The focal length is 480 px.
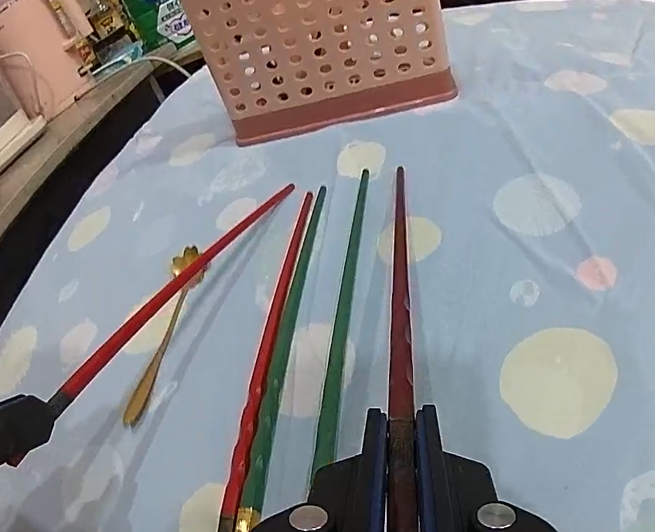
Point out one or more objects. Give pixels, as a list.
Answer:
- dark maroon chopstick (400, 297)

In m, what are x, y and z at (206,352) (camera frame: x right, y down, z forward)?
(-0.063, 0.043, 0.239)

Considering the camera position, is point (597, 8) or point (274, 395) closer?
point (274, 395)

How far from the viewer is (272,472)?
17.8cm

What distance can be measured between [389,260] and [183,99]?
0.44 m

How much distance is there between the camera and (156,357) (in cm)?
24.9

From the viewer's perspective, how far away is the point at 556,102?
294mm

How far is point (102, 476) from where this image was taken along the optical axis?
206mm

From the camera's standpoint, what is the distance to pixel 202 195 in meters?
0.35

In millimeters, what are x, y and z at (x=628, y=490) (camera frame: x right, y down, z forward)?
(98, 74, 123)

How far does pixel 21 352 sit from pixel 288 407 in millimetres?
248

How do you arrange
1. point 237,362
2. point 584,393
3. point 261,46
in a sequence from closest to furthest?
point 584,393, point 237,362, point 261,46

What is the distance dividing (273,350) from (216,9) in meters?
0.25

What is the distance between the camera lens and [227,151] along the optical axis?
1.291ft

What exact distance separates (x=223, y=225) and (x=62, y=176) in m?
0.44

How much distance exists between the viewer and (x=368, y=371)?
0.645ft

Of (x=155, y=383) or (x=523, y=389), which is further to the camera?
(x=155, y=383)

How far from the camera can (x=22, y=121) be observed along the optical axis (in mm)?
662
